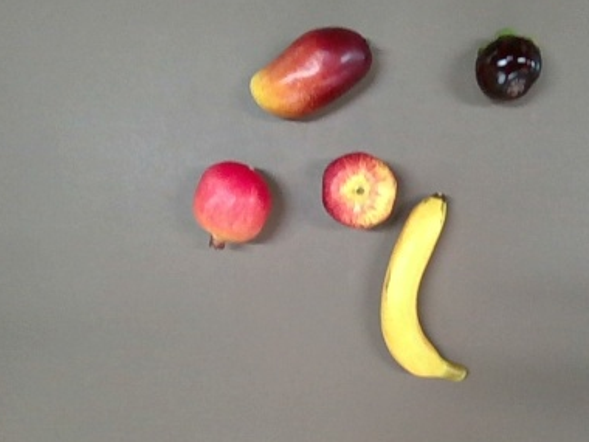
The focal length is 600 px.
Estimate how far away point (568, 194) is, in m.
0.606
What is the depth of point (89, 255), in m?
0.661
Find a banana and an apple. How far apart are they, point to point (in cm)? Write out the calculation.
Banana: at (406, 340), depth ~ 60.3 cm
Apple: at (358, 180), depth ~ 55.9 cm
Gap in the image plane ~ 15.9 cm
Depth gap = 60.3 - 55.9 = 4.4 cm
Straight-line distance = sqrt(gap in the image plane**2 + depth gap**2) = sqrt(15.9**2 + 4.4**2) = 16.5 cm
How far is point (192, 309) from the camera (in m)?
0.657
